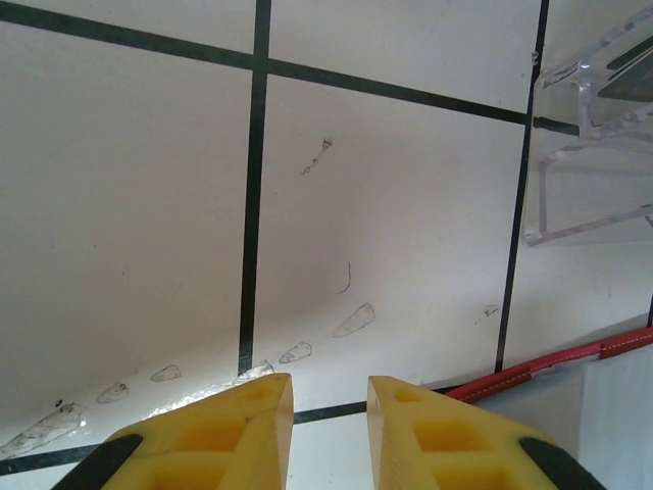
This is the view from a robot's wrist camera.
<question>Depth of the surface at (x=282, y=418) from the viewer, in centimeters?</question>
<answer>about 7.7 cm</answer>
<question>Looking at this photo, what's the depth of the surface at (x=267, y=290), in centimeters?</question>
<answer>about 11.3 cm</answer>
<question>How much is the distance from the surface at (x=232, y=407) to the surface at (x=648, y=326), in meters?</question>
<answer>about 0.214 m</answer>
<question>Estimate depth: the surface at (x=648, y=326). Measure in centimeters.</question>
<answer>about 19.6 cm</answer>
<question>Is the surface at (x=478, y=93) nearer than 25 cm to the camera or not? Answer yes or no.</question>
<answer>yes</answer>
